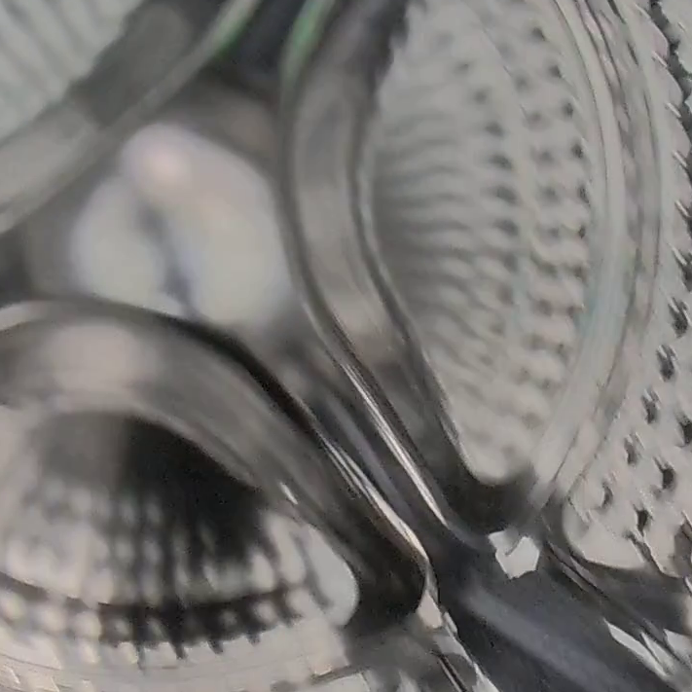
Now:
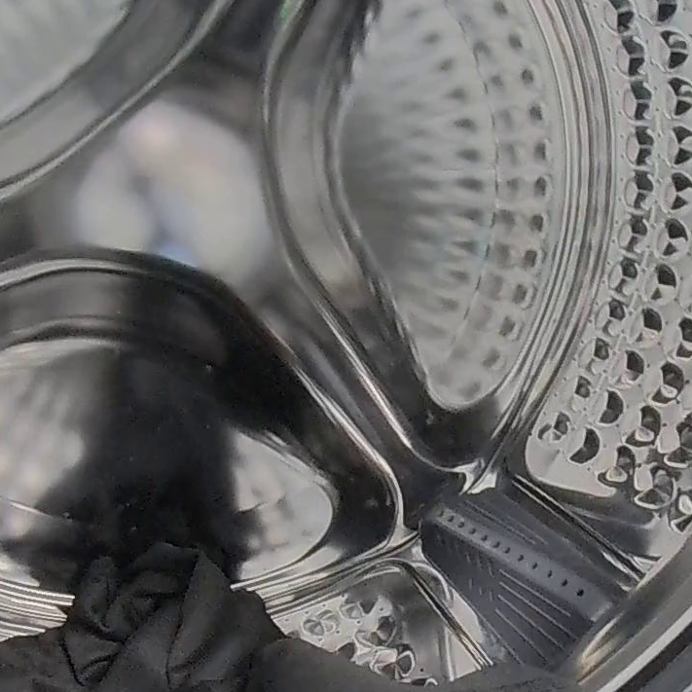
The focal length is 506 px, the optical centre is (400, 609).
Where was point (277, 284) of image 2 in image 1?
[297, 335]
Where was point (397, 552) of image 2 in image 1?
[427, 636]
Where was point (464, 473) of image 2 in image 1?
[495, 544]
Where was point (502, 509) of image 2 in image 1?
[546, 596]
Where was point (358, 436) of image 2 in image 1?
[384, 506]
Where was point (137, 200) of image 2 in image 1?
[146, 237]
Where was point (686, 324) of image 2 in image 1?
out of view
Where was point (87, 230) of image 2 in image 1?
[89, 269]
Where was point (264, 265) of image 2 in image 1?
[283, 313]
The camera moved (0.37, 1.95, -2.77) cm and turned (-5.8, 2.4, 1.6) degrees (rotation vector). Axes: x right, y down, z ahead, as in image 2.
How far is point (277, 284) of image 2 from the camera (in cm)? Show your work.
In image 1: (297, 335)
Lens distortion: too large to triangulate
Estimated depth ≈ 20.9 cm
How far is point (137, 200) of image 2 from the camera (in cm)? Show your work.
In image 1: (146, 237)
Lens distortion: too large to triangulate
Estimated depth ≈ 15.6 cm
